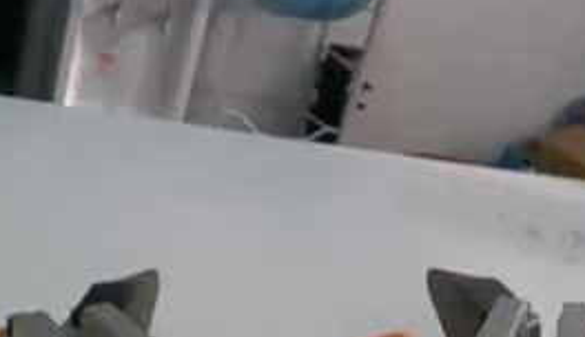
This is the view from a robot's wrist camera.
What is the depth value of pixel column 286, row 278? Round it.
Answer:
0.5 m.
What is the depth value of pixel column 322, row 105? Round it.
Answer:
2.1 m.
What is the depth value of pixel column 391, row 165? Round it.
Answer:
0.7 m.
